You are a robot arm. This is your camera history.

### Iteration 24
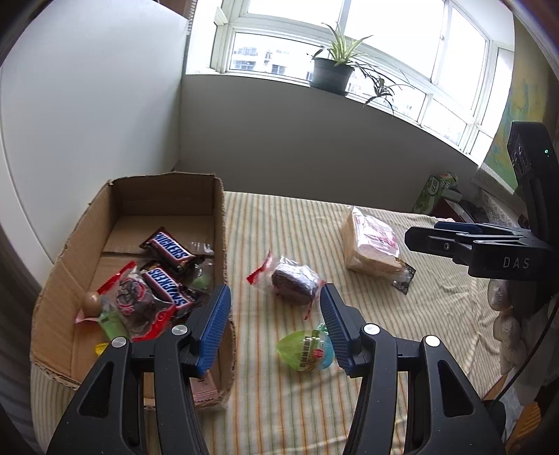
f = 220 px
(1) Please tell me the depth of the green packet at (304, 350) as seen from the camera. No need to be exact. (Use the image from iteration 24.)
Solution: 16 cm

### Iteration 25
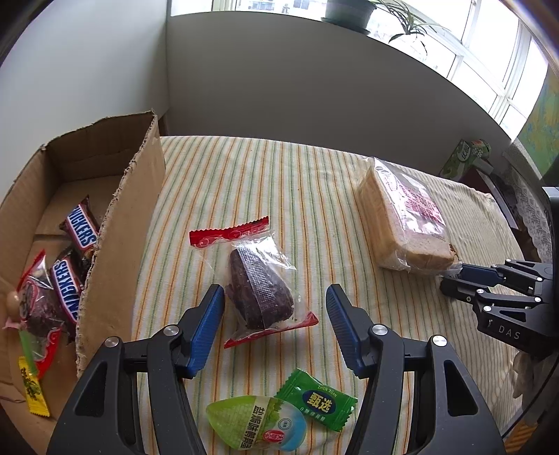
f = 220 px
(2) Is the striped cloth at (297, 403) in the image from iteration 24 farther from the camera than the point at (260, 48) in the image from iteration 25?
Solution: No
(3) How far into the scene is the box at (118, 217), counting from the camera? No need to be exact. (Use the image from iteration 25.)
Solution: 9 cm
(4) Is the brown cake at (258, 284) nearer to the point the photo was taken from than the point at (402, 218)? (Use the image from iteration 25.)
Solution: Yes
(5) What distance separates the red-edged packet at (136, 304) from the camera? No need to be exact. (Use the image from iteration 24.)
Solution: 14 cm
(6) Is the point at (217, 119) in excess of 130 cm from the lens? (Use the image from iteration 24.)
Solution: No
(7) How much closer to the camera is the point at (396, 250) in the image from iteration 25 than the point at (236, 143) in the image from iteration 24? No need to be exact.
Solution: 55 cm
